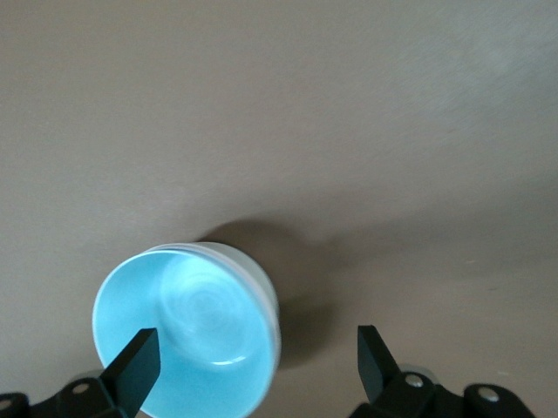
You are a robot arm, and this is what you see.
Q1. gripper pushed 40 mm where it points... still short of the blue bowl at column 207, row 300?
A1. Yes

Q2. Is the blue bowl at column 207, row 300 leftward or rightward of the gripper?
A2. Left

